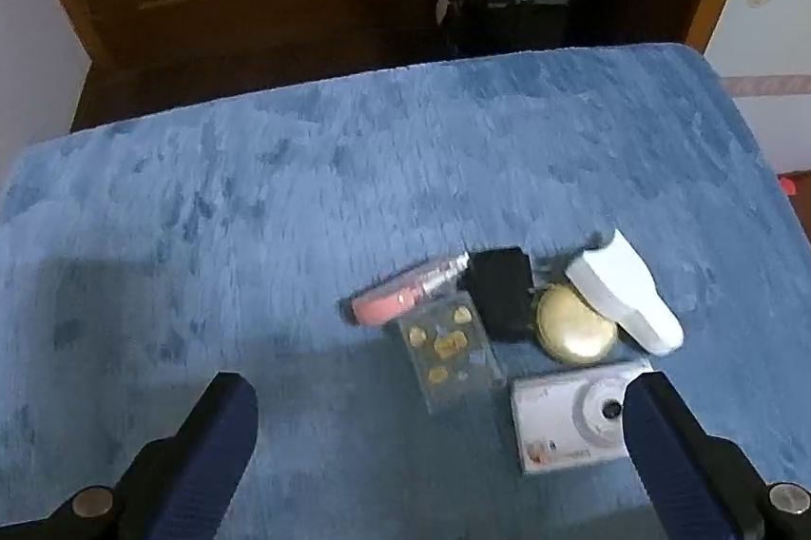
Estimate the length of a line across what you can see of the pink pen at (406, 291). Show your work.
Actual size: about 8.1 cm
Edge pixels: (352, 318), (469, 261)
Size in the image = sqrt((469 - 352)^2 + (318 - 261)^2) = 130 px
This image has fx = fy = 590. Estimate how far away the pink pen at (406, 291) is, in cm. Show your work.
Depth = focal length * actual size / size in the image = 590 * 8.1 / 130 = 36.8 cm
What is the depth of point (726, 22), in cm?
77.5
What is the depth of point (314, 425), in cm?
33.2
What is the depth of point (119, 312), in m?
0.366
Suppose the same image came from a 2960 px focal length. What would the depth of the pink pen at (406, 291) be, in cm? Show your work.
Depth = focal length * actual size / size in the image = 2960 * 8.1 / 130 = 184.4 cm
